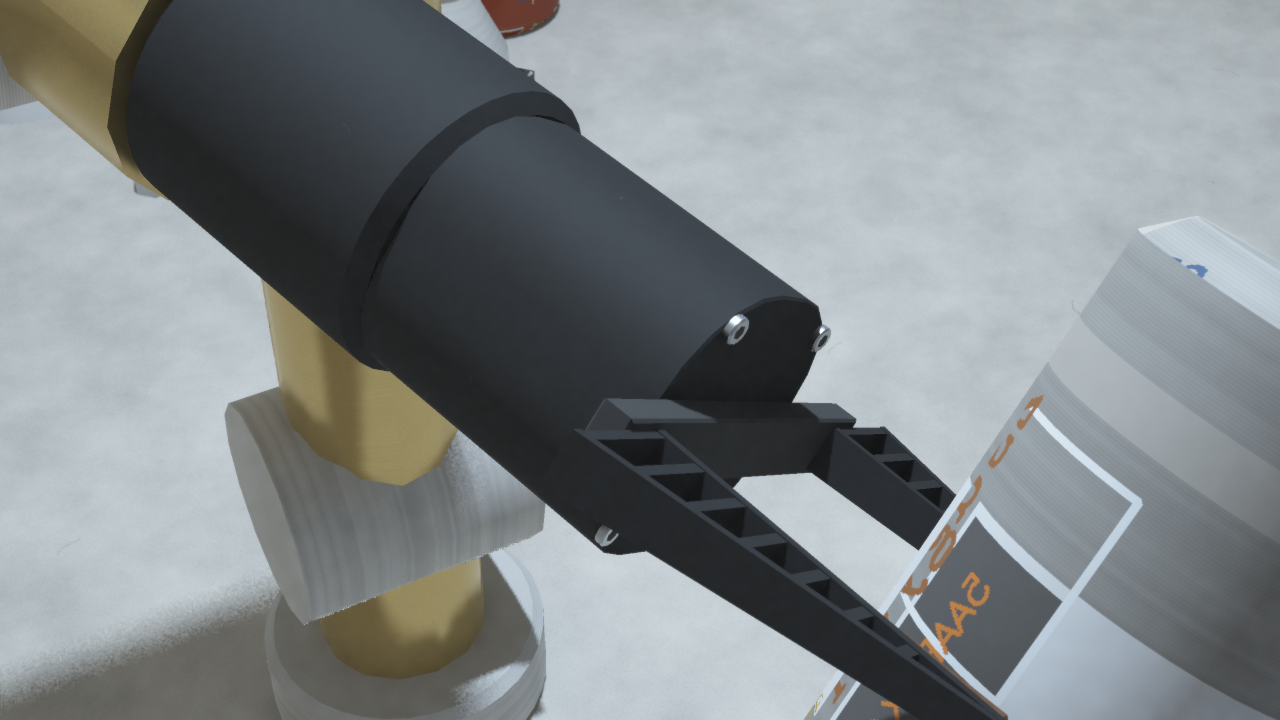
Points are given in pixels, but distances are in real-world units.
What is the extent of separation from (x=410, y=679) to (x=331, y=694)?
1.16 inches

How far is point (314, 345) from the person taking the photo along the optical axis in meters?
0.573

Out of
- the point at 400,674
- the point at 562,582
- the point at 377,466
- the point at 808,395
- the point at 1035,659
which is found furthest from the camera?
the point at 808,395

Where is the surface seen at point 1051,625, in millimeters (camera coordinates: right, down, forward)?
(55, 36, 245)

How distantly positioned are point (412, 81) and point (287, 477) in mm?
316

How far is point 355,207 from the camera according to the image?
303 mm

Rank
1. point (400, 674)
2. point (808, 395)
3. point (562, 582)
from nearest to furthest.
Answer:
point (400, 674) → point (562, 582) → point (808, 395)

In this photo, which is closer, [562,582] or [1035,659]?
[1035,659]

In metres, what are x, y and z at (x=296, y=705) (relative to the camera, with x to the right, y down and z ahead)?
(-0.128, 0.128, 0.678)

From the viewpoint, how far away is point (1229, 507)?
0.771 ft

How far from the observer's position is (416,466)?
61.4 cm

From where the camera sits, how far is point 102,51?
0.329 metres

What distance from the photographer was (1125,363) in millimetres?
246

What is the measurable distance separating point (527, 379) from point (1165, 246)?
101 millimetres

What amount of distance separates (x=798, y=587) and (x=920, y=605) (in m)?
0.027

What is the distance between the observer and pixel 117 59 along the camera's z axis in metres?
0.327

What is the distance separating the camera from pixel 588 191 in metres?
0.299

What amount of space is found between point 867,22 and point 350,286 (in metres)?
0.839

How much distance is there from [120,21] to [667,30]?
79.1 cm

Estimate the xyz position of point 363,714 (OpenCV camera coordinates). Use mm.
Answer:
(-101, 130, 669)

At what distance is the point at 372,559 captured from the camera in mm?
618

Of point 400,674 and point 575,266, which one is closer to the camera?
point 575,266

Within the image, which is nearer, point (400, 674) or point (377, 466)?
point (377, 466)
